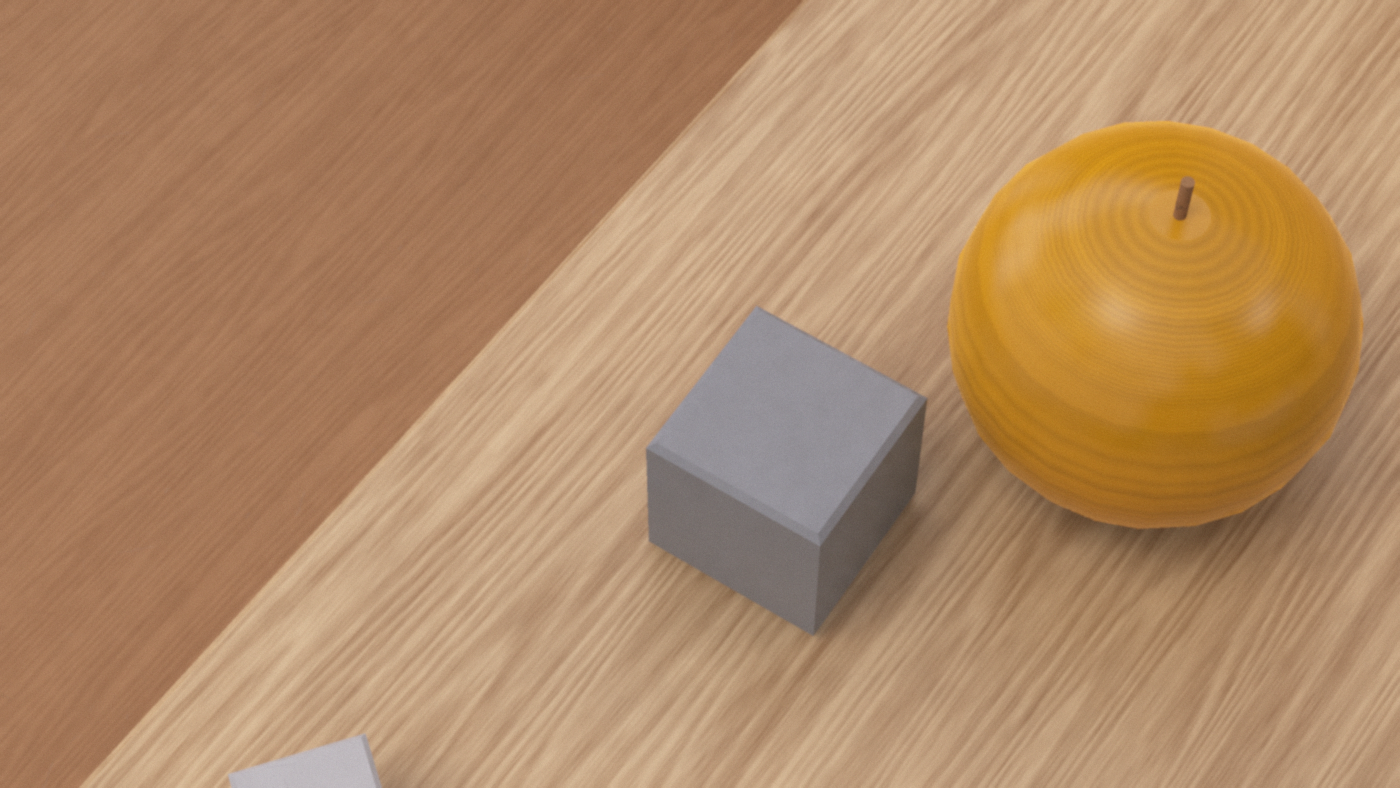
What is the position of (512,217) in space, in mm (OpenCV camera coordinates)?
(-99, -93, 1505)

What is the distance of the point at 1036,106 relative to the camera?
63.0 cm

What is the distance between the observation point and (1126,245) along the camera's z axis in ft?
1.71

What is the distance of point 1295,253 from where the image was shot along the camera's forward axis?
1.725 feet

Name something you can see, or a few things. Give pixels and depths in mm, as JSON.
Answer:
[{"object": "cube", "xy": [784, 469], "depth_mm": 535}]

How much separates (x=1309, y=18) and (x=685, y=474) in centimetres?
20.1

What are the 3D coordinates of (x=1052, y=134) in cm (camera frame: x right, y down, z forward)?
(7.7, -5.7, 62.6)

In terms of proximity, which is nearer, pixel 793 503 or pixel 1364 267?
pixel 793 503

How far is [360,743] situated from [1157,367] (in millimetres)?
160

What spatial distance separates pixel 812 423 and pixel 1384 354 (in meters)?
0.13

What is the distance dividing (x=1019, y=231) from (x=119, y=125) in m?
1.08

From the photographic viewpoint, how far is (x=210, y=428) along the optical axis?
56.54 inches

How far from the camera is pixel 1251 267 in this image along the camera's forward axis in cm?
52.1

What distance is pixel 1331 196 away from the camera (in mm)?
617

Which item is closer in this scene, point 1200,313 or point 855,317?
point 1200,313

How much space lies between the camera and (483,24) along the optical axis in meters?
1.57

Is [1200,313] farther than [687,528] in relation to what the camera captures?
No

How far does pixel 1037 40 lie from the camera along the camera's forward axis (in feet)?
2.10
